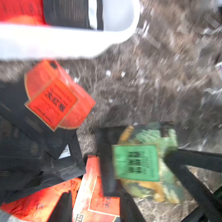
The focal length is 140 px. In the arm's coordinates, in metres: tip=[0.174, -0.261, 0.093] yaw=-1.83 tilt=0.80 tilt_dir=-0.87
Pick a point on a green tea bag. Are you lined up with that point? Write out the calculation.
Green tea bag: at (136, 162)
Going straight down, the gripper lands at: (69, 179)
Error right in the picture ≈ 0.055 m
Error up in the picture ≈ 0.017 m
Picture right, in the arm's axes = (cos(yaw), sin(yaw)) = (cos(-1.83), sin(-1.83)) = (-0.256, -0.967)
Picture up, in the arm's axes = (-sin(yaw), cos(yaw)) = (0.967, -0.256)
Move = error right * picture right + error up * picture up = 0.055 * (-0.256, -0.967) + 0.017 * (0.967, -0.256) = (0.002, -0.058) m
Goal = tip + move = (0.174, -0.261) + (0.002, -0.058) = (0.176, -0.319) m
Length of the move = sqrt(0.002^2 + (-0.058)^2) = 0.058 m
Lined up (within 0.02 m)? 0.058 >= 0.02, so no
